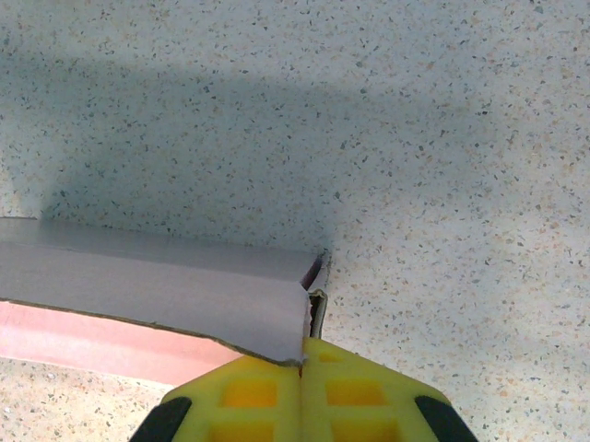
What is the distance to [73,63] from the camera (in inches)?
9.83

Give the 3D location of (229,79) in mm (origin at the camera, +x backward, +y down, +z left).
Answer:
(-237, -96, 44)

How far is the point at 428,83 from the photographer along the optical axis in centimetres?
22.2

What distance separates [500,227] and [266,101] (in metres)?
0.17

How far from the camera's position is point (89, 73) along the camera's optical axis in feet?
0.81

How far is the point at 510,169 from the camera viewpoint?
21.6 cm

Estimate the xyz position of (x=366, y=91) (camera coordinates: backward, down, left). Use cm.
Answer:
(-22.7, -8.4, -4.4)

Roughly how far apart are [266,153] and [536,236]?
17.3 centimetres

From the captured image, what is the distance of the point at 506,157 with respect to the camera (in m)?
0.22

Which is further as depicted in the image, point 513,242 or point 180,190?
point 180,190

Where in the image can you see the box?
(158,286)

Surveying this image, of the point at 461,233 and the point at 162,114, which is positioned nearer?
the point at 461,233

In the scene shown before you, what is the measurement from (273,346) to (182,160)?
0.615 feet

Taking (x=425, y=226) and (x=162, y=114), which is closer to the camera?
(x=425, y=226)

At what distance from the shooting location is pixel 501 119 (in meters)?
0.22

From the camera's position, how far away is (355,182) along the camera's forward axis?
227 mm

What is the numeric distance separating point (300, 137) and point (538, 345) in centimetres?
19.3

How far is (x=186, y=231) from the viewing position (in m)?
0.24
